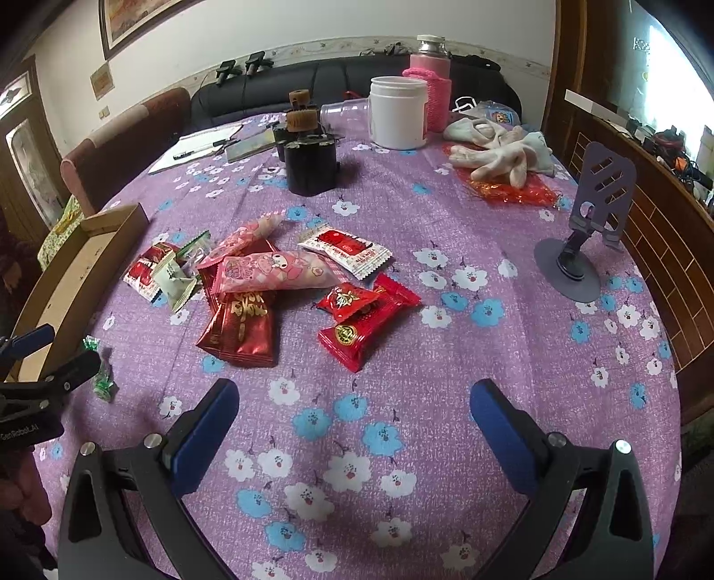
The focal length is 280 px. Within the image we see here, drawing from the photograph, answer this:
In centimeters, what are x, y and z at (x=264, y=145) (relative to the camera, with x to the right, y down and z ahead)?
(-15.6, -26.4, 39.7)

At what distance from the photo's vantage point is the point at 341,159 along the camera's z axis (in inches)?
12.45

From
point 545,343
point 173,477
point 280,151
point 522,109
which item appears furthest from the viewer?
point 522,109

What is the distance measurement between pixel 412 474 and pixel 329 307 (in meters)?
0.117

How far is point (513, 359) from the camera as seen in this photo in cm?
15.9

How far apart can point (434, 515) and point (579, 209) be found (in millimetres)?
241

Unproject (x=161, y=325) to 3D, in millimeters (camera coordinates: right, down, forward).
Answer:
(-169, 22, 195)

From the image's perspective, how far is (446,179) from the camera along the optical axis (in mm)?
289

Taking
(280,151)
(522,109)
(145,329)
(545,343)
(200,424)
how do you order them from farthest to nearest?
(522,109) > (280,151) > (145,329) > (545,343) > (200,424)

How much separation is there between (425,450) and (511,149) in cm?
34.3

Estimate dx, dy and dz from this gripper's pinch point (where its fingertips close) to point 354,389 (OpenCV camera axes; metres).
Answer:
(-0.002, 0.018, 0.031)

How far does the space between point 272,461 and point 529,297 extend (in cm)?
21.8

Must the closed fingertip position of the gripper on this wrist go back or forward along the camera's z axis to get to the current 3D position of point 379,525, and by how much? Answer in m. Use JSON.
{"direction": "back", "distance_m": 0.020}

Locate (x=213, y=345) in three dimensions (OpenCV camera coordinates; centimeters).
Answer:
(-9.3, 3.0, 16.0)

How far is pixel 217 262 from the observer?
0.190m

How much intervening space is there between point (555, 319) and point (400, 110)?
0.319m

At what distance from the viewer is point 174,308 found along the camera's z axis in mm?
206

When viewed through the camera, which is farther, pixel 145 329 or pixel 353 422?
pixel 145 329

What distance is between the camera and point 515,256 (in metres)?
0.216

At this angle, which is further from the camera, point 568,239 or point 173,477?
point 568,239

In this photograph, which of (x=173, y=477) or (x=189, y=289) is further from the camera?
(x=189, y=289)

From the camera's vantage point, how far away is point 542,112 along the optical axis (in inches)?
39.07

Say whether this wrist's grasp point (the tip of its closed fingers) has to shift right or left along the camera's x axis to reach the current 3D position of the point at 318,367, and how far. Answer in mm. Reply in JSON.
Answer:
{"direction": "left", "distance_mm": 24}

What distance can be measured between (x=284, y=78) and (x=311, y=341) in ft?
4.879

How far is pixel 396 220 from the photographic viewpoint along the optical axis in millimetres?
253

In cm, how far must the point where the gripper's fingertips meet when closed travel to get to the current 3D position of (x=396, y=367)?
4.5

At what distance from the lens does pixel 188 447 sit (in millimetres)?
62
